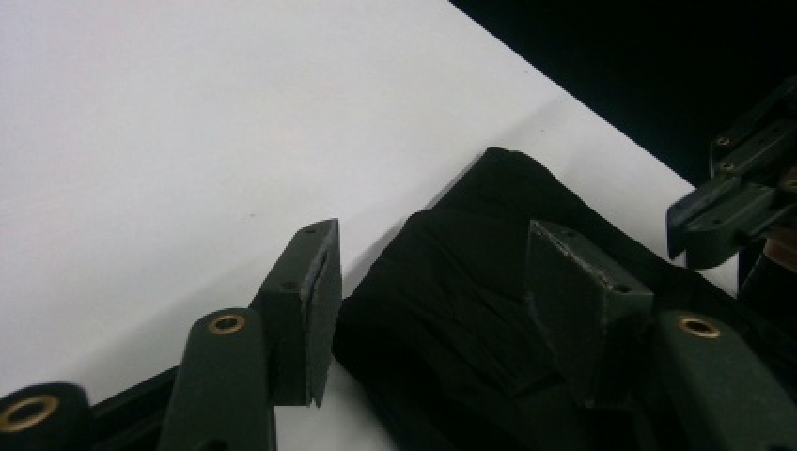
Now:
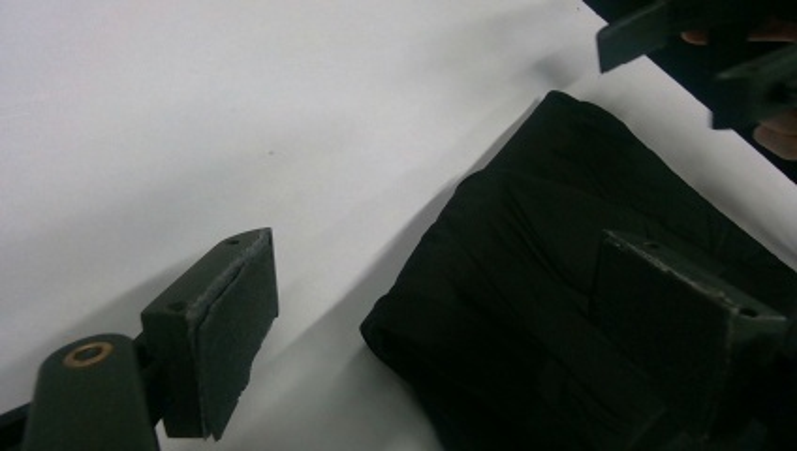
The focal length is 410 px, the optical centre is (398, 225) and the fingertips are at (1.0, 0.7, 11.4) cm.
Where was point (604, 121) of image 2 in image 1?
[530, 167]
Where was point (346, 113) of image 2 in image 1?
[315, 178]
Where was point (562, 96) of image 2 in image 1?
[497, 151]
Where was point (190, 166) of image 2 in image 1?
[189, 229]
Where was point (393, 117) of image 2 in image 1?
[354, 178]
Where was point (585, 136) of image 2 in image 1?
[514, 181]
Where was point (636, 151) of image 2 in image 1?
[556, 190]
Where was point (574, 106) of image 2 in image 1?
[506, 157]
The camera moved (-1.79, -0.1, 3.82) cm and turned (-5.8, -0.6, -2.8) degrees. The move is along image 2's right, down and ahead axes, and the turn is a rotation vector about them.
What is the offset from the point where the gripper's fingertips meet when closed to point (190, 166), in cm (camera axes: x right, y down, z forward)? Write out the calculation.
In image 1: (189, 229)
Lens distortion: small
Corrected for the turn = (189, 229) rotated by (5.8, 0.6, 2.8) degrees = (194, 177)
Parallax in y = 177 - 166 = 11 px
Pixels from centre = 177 - 225 = -48 px
Depth = (focal length × move down - pixels from centre × move ahead) / parallax = (410 × (-0.1) - (-48) × 3.82) / 11 = (-41 - (-183.36)) / 11 = 142.36 / 11 = 12.9 cm
Right of the camera = (x - centre x) × depth / focal length = (190 - 398) × 12.9 / 410 = -6.5 cm
Down from the camera = (y - centre y) × depth / focal length = (166 - 225) × 12.9 / 410 = -1.9 cm
From the fingertips = (right, down, depth) - fingertips = (-6.5, -1.9, 12.9) - (1.0, 0.7, 11.4) = (-7.5, -2.6, 1.5) cm
Would the fingertips close on that exact spot? no
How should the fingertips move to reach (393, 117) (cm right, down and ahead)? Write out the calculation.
In image 1: (354, 178)
Lens distortion: small
Corrected for the turn = (354, 178) rotated by (5.8, 0.6, 2.8) degrees = (361, 133)
Parallax in x = 361 - 393 = -32 px
Pixels from centre = 361 - 398 = -37 px
Depth = (focal length × move right - pixels from centre × move ahead) / parallax = (410 × (-1.79) - (-37) × 3.82) / (-32) = (-733.9 - (-141.34)) / (-32) = -592.56 / (-32) = 18.5 cm
Right of the camera = (x - centre x) × depth / focal length = (393 - 398) × 18.5 / 410 = -0.2 cm
Down from the camera = (y - centre y) × depth / focal length = (117 - 225) × 18.5 / 410 = -4.9 cm
From the fingertips = (right, down, depth) - fingertips = (-0.2, -4.9, 18.5) - (1.0, 0.7, 11.4) = (-1.2, -5.6, 7.1) cm
Would the fingertips close on that exact spot? no
